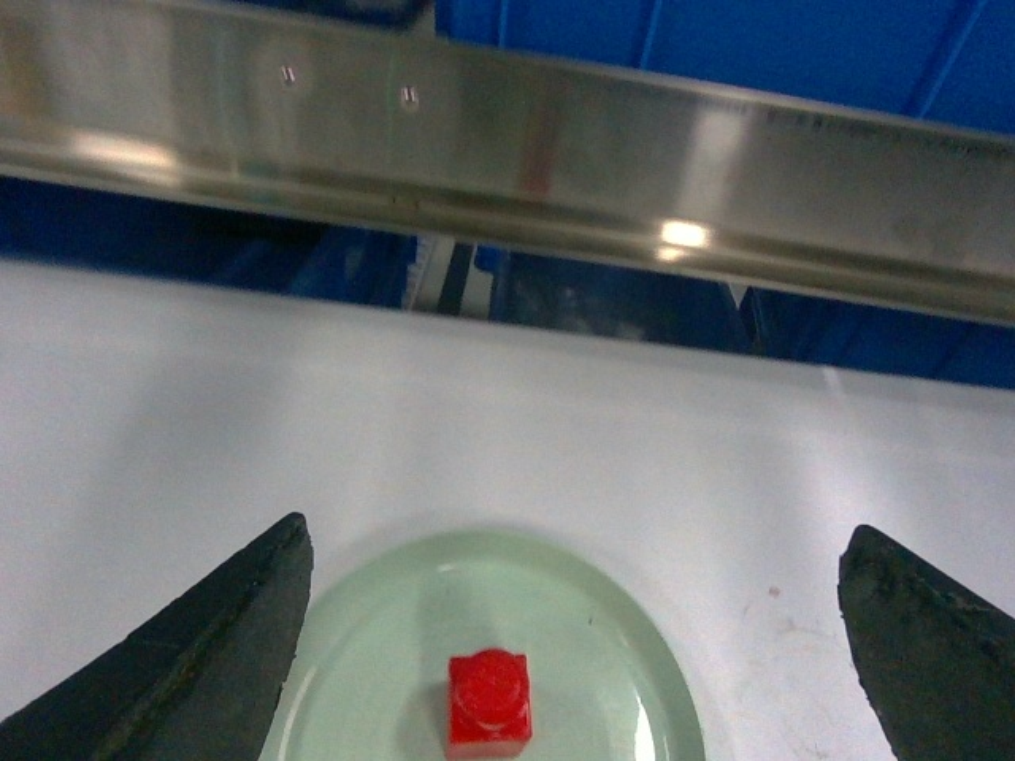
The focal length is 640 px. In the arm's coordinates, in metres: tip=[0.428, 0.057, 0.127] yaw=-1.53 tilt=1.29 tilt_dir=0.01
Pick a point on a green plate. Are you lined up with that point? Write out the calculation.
Green plate: pixel (635, 633)
Where the gripper would land if lowered vertically: below the image
Gap right in the image ~ 0.065 m
Gap up in the image ~ 0.070 m
Image right, in the arm's axes = (cos(yaw), sin(yaw)) = (cos(-1.53), sin(-1.53)) = (0.041, -0.999)
Image up, in the arm's axes = (-sin(yaw), cos(yaw)) = (0.999, 0.041)
Move = gap right * image right + gap up * image up = 0.065 * (0.041, -0.999) + 0.070 * (0.999, 0.041) = (0.073, -0.062) m
Goal = tip + move = (0.428, 0.057) + (0.073, -0.062) = (0.501, -0.005) m
Length of the move = sqrt(0.073**2 + (-0.062)**2) = 0.096 m
Lined up (within 0.02 m)? 0.096 >= 0.02, so no
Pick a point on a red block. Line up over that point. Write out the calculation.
Red block: pixel (489, 696)
Where the gripper would land if lowered vertically: below the image
Gap right in the image ~ -0.004 m
Gap up in the image ~ 0.025 m
Image right, in the arm's axes = (cos(yaw), sin(yaw)) = (cos(-1.53), sin(-1.53)) = (0.041, -0.999)
Image up, in the arm's axes = (-sin(yaw), cos(yaw)) = (0.999, 0.041)
Move = gap right * image right + gap up * image up = -0.004 * (0.041, -0.999) + 0.025 * (0.999, 0.041) = (0.025, 0.005) m
Goal = tip + move = (0.428, 0.057) + (0.025, 0.005) = (0.453, 0.062) m
Length of the move = sqrt(0.025**2 + 0.005**2) = 0.025 m
Already lined up (within 0.02 m)? 0.025 >= 0.02, so no
